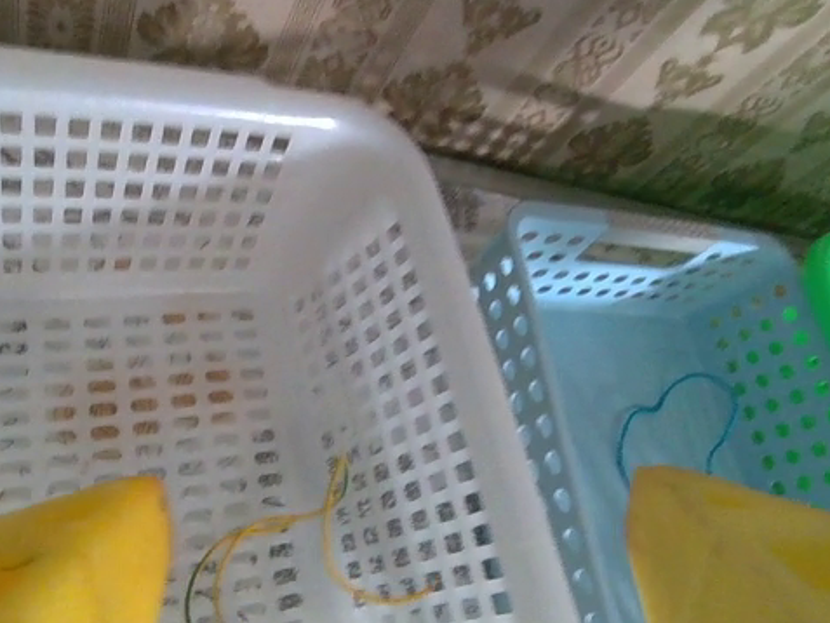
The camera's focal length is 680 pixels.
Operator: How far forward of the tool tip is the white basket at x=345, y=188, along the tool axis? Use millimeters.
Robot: about 191 millimeters
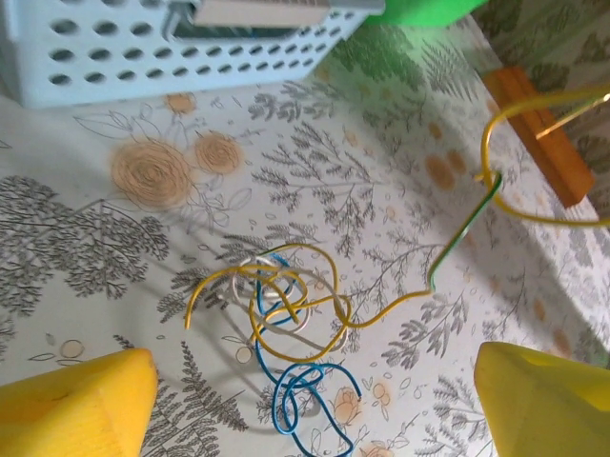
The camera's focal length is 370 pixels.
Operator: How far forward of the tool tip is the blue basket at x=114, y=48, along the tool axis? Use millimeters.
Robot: about 107 millimeters
